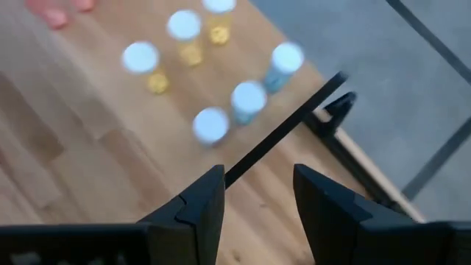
Question: Suppose I rotate this shot 90° counterclockwise to make it portrait. Will the white-capped blue bottle @ (287, 54) sit higher or lower in the frame than the white cap @ (184, 25)?
Answer: higher

Question: From the camera's perspective, should a hand pushing the white cap @ (184, 25) sideways toward the gripper start on its right or left side?
Answer: left

